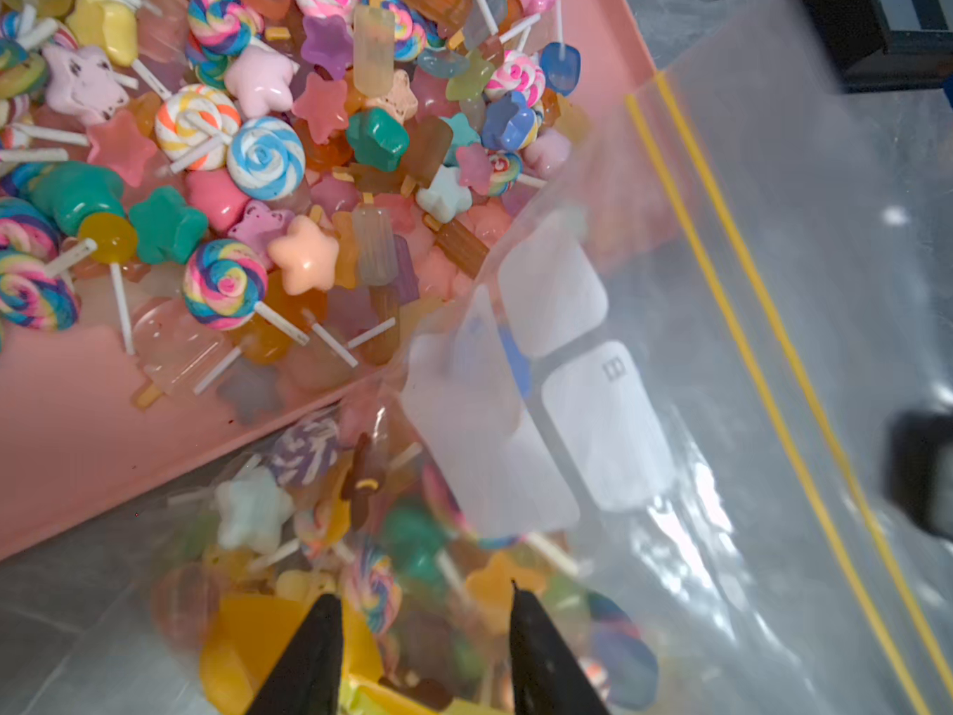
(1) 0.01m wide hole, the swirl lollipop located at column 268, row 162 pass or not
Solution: no
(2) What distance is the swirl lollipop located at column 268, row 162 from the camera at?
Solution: Around 16.3cm.
